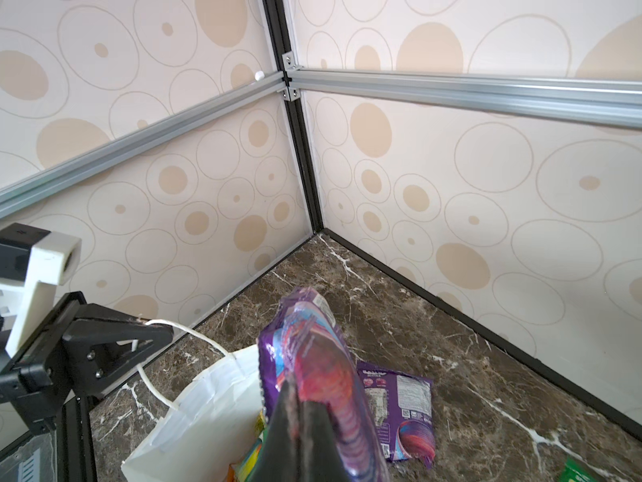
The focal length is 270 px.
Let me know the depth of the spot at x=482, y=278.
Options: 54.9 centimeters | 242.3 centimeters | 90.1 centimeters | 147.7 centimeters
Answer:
54.9 centimeters
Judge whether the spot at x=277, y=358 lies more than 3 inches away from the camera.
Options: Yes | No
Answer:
Yes
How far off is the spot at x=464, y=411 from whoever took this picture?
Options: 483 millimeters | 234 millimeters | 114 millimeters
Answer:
483 millimeters
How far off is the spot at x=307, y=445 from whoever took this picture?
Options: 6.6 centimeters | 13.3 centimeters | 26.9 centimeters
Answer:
6.6 centimeters
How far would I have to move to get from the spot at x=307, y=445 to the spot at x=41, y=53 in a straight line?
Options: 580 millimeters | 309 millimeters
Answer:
580 millimeters
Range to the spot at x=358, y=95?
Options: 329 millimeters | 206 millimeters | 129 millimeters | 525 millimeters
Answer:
525 millimeters
